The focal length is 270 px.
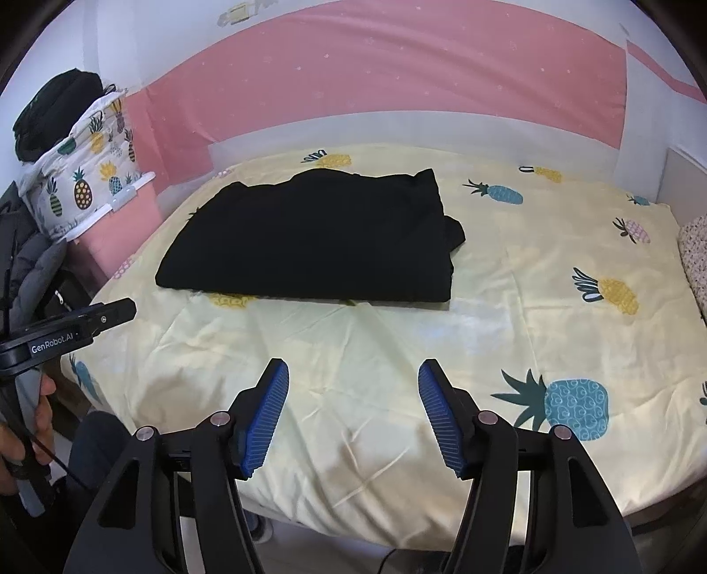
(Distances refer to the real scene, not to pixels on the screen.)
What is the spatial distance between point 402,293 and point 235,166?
969 mm

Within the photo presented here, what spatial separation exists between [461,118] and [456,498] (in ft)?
3.116

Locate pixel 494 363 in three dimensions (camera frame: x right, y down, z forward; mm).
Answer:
(180, 81, 306)

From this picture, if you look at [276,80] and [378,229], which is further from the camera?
[276,80]

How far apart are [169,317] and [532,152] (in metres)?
1.112

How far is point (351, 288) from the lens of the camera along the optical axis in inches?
14.54

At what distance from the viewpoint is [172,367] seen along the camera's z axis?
0.355 meters

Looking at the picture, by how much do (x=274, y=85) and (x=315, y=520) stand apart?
1.143m

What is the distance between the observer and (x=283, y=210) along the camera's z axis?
0.496 metres

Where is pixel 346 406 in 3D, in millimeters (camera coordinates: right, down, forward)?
(-7, 128, 309)

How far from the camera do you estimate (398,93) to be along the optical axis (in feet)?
2.246

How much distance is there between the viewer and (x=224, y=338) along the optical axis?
39.3 cm

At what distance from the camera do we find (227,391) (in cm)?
33.0

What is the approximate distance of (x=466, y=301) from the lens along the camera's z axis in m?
0.386

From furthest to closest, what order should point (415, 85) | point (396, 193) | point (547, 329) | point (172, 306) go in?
point (415, 85)
point (396, 193)
point (172, 306)
point (547, 329)

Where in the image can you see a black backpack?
[53,110]

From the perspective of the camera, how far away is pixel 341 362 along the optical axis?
35.3cm

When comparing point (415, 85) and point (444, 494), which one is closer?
point (444, 494)
